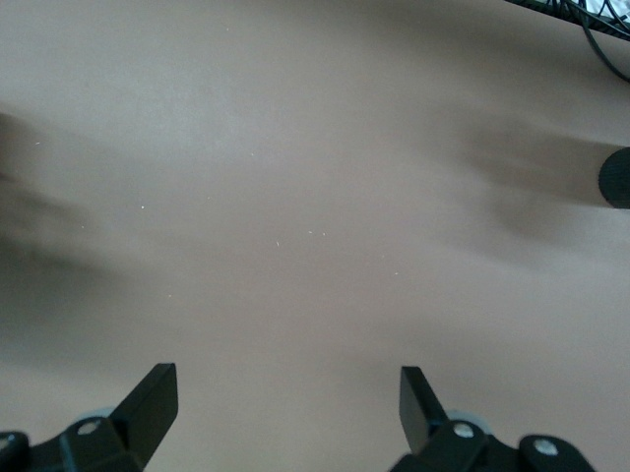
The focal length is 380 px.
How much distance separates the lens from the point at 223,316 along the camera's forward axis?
613mm

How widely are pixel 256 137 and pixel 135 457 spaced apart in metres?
0.519

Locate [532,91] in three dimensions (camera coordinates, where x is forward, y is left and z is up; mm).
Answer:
(571, -325, 221)

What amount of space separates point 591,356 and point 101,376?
80.4 centimetres

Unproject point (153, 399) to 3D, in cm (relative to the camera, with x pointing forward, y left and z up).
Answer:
(12.8, 5.6, -5.5)

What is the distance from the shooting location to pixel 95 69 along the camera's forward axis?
57.4cm

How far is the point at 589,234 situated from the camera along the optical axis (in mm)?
593

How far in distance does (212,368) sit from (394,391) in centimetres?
30.1

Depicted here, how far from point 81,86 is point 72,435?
0.627 m

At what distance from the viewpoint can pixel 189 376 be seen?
2.049 feet

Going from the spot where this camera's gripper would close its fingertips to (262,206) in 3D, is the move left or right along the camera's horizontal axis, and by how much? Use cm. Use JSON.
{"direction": "left", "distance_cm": 7.5}

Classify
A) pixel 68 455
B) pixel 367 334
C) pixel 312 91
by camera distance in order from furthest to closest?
pixel 367 334 → pixel 312 91 → pixel 68 455

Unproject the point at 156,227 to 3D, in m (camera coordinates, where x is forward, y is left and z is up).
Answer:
(0.599, 0.254, 0.016)

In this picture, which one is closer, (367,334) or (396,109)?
(396,109)

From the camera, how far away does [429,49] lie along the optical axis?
56.7 cm

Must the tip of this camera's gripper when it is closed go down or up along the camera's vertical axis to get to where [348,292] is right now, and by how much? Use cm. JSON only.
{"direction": "down", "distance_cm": 2.8}

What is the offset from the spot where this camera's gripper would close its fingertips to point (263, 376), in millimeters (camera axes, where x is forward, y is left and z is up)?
(459, 78, -168)

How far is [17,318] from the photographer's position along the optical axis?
61.7 cm

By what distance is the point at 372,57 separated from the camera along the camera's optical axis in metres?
0.569

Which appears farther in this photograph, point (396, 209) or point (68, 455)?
point (396, 209)

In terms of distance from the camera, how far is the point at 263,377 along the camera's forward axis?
2.045 ft

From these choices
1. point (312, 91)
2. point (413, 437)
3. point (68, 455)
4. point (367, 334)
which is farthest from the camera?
point (367, 334)

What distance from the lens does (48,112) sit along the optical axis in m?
0.582

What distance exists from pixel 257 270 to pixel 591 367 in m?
0.565

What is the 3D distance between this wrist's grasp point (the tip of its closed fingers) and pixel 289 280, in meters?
0.442

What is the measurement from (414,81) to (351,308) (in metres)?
0.363
